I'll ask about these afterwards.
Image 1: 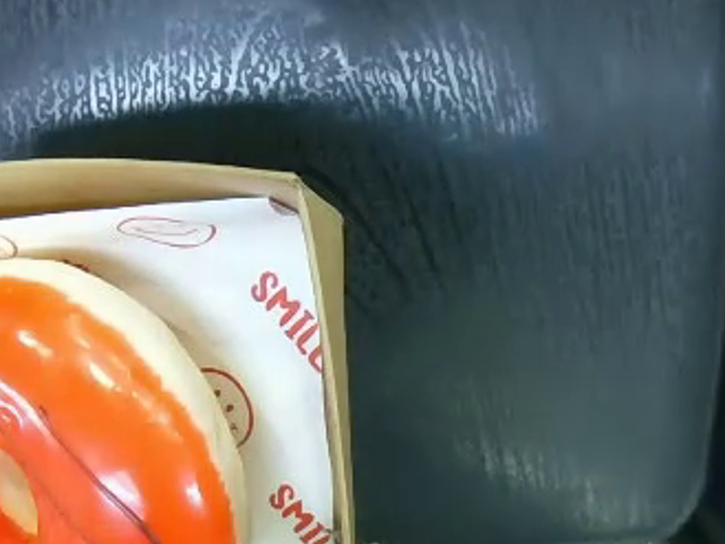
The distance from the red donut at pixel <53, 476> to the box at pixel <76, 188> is 54 mm.
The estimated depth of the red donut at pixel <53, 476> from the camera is 129 mm.
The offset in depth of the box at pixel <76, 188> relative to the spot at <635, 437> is -113 mm.
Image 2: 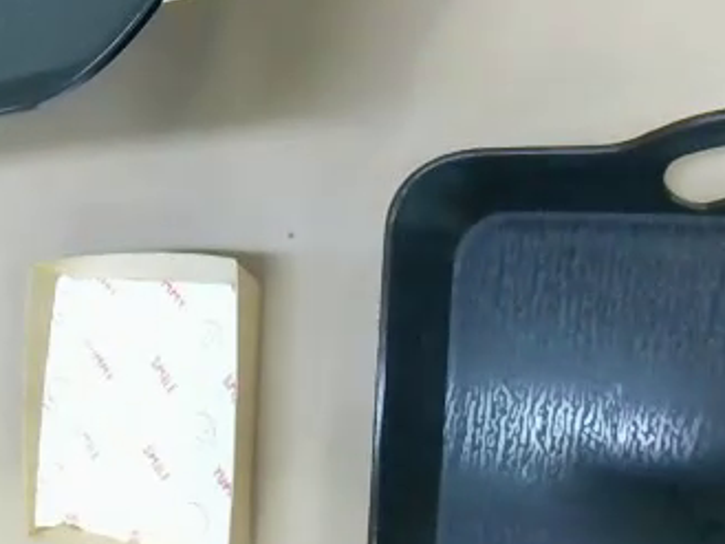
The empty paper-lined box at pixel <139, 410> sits 379 mm from the camera.
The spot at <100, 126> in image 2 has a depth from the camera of 412 mm.
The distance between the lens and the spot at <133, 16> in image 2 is 226 mm.
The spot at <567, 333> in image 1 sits 248 mm from the camera.
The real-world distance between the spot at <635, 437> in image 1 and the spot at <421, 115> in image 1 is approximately 129 mm.
